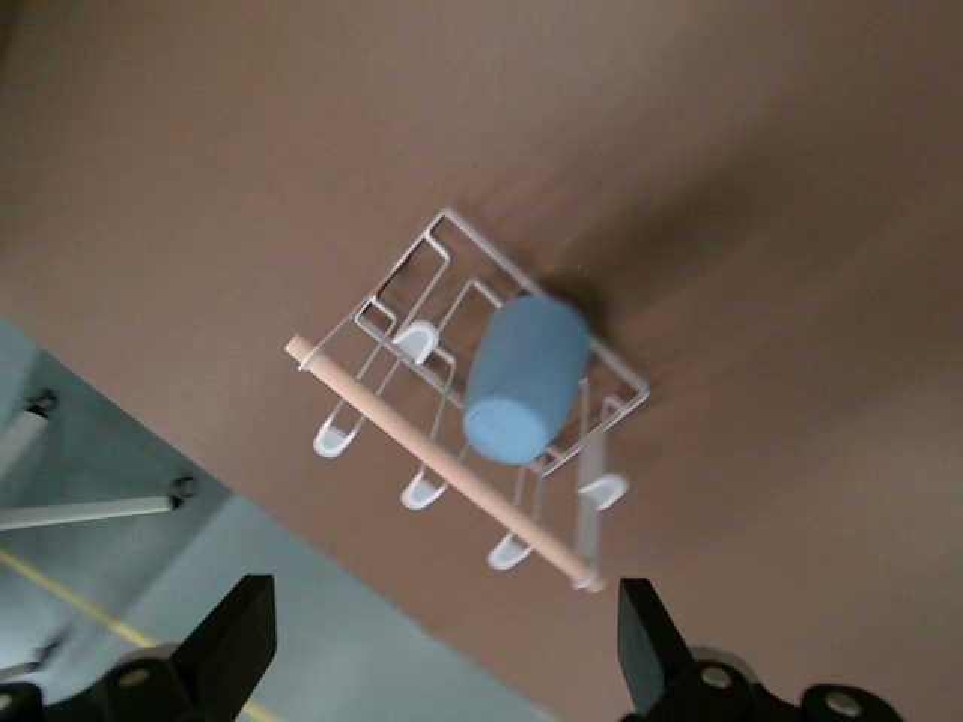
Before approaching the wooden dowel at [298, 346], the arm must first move 9.6cm left and 5.9cm up.
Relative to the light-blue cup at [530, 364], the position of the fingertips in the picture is lower.
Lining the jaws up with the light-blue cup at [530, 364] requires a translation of 3.8cm right and 4.6cm up.
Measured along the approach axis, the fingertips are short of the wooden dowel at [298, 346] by 17.0cm.
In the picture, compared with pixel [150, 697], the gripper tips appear higher.
